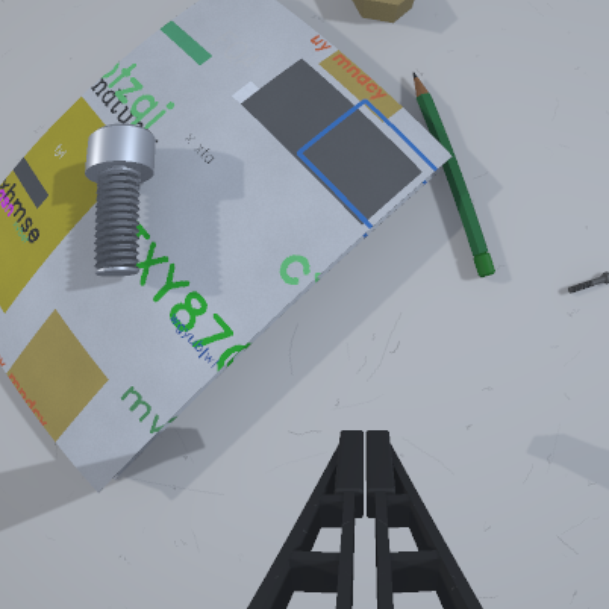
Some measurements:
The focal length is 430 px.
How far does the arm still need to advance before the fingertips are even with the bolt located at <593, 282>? The bolt located at <593, 282>: 6.7 cm.
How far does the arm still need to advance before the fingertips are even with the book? The book: 4.5 cm.
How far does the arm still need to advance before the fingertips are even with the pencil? The pencil: 6.8 cm.
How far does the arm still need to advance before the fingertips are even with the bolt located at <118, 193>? The bolt located at <118, 193>: 2.6 cm.
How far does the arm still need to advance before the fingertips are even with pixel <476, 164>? Pixel <476, 164>: 7.8 cm.
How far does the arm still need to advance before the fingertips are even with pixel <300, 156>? Pixel <300, 156>: 5.4 cm.
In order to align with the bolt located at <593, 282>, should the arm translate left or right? right
